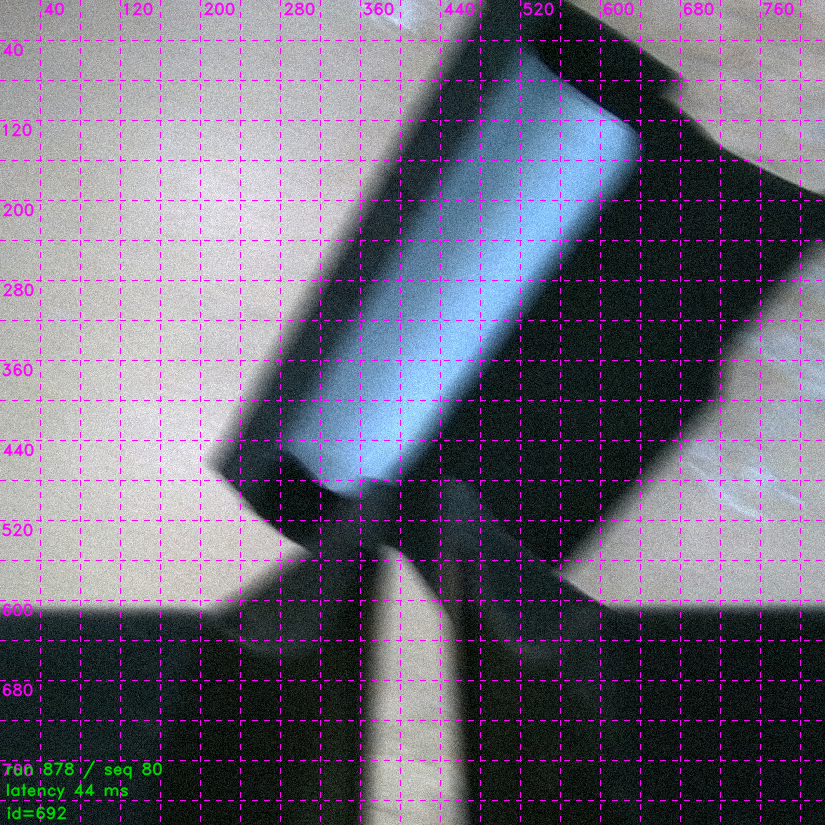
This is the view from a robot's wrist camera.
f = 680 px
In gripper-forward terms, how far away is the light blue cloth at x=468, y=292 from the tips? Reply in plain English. About 8.0 cm, forward only.
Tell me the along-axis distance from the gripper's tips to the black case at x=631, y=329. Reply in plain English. Estimated 6.1 cm.
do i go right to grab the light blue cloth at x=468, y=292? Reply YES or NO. YES.
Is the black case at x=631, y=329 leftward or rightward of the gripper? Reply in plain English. It's right for the black case at x=631, y=329.
